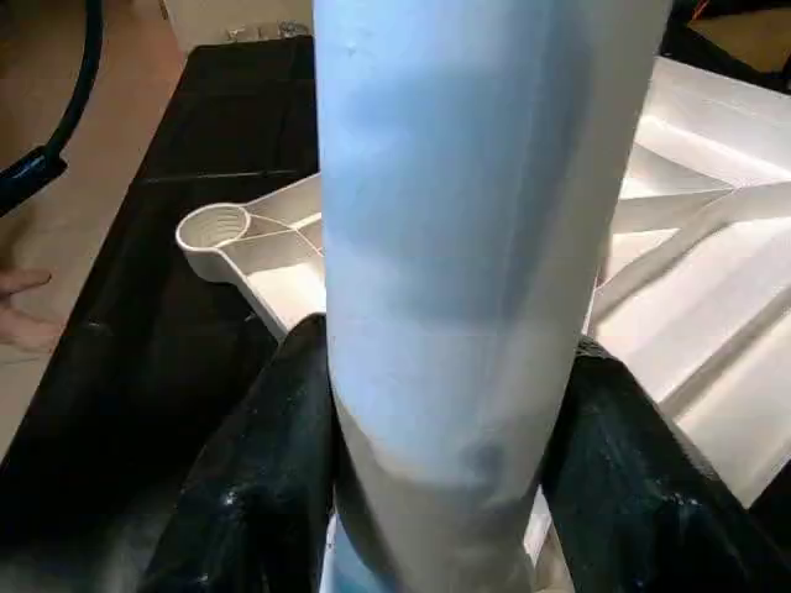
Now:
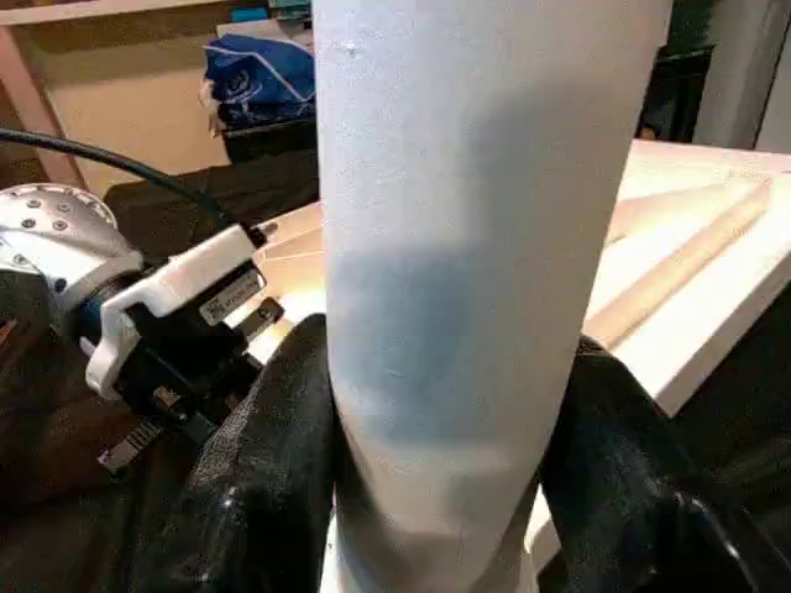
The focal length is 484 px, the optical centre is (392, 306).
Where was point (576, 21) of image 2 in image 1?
out of view
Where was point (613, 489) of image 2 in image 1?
on the gripper
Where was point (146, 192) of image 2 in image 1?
[227, 70]
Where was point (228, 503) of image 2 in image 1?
on the gripper
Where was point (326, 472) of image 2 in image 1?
on the gripper
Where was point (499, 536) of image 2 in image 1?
on the gripper
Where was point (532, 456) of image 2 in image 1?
on the gripper
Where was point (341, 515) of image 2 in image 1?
on the gripper
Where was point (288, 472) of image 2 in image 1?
on the gripper
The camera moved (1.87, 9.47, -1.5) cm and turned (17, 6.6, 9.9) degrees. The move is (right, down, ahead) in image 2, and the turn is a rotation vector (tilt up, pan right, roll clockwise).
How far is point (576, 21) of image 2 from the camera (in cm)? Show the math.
Same point in image 1: out of view, so can't triangulate
Estimated depth ≈ 4.3 cm
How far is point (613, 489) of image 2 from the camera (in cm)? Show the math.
Same point in image 1: it moves with the camera, so can't triangulate
Estimated depth ≈ 6.1 cm
